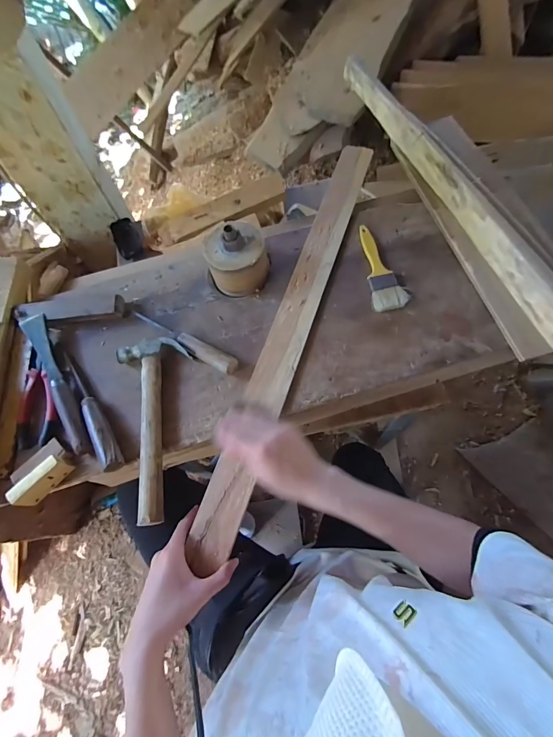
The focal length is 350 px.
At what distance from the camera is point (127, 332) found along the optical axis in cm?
61.3

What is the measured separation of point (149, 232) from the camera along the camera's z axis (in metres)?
0.81

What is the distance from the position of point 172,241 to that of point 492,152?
1.57 metres

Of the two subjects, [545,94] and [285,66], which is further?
[285,66]

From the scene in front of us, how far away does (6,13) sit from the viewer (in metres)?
0.47

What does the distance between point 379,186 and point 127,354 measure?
5.013ft

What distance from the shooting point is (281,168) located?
5.085 feet

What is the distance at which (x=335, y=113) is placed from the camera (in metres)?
1.49

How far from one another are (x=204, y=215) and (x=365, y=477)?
2.193 ft

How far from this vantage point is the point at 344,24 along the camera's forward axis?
62.49 inches

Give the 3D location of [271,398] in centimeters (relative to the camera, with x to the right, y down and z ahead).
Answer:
(-0.7, 4.6, 53.2)

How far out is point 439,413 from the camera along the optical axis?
4.012ft

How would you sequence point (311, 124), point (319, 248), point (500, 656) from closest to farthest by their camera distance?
point (500, 656) < point (319, 248) < point (311, 124)

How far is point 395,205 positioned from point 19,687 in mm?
1888

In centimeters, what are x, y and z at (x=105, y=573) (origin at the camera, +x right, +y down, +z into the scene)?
(-58.3, 70.1, 119.5)

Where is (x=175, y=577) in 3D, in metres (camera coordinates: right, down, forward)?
(-0.125, 0.258, 0.430)

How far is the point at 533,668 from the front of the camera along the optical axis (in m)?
0.20

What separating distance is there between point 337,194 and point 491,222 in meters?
0.28

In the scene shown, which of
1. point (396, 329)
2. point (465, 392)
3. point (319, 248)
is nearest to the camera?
point (396, 329)

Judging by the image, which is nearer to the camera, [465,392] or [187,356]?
[187,356]

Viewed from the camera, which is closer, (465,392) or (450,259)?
(450,259)

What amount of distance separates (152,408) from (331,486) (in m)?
0.29

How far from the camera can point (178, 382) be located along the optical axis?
0.57 meters
